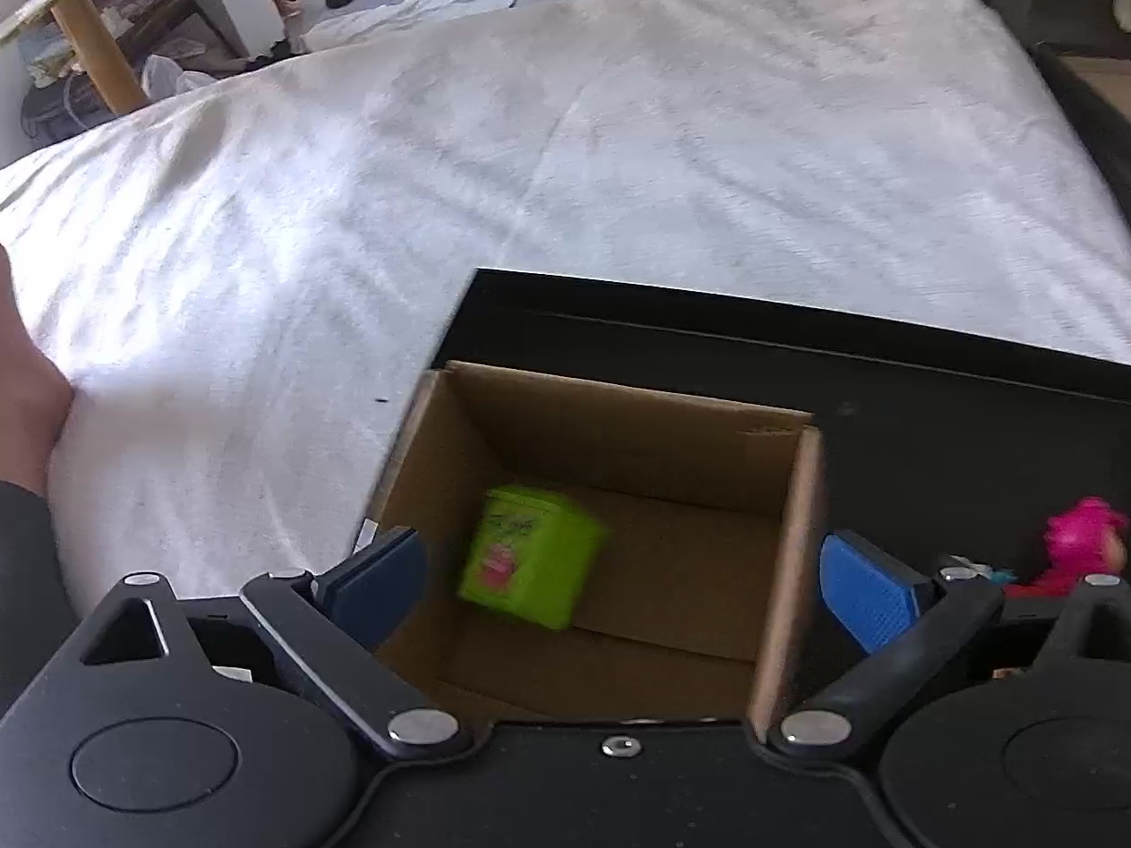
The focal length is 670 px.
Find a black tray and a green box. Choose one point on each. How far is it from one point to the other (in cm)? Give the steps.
Black tray: at (962, 412), depth ≈ 31.1 cm
Green box: at (532, 555), depth ≈ 24.5 cm
Offset in the image plane ≈ 21.4 cm
Depth offset = 31.1 − 24.5 = 6.6 cm
Straight-line distance = √(offset in the image plane² + depth offset²) = √(21.4² + 6.6²) = 22.4 cm
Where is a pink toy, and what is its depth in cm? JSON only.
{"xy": [1083, 537], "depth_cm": 24.1}
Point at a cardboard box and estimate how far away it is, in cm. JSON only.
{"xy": [630, 430], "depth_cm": 25.0}
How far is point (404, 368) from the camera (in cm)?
37.6
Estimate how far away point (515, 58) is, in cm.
55.9
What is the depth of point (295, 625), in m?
0.073
